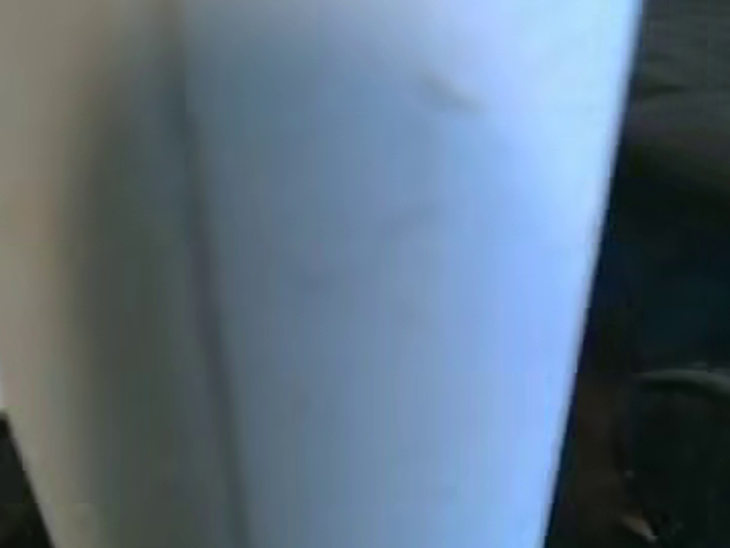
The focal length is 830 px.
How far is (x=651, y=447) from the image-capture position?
90 millimetres

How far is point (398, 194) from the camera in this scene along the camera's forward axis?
0.049 meters

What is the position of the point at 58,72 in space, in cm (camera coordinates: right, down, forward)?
(-1.7, -1.1, 4.5)

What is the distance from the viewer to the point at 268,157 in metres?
0.046

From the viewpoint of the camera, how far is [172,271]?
4.9cm

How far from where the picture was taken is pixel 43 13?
0.043m

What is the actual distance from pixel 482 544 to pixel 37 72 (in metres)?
0.043

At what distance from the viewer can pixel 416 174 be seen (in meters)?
0.049

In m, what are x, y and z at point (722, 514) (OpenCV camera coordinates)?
(0.034, 0.023, 0.078)

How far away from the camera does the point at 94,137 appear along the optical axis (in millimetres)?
46

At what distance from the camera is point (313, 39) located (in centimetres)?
4.4

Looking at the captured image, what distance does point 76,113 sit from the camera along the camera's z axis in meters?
0.046

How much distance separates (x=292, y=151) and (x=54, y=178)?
14 mm

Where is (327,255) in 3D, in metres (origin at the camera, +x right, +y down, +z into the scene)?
(-0.002, -0.001, 0.049)
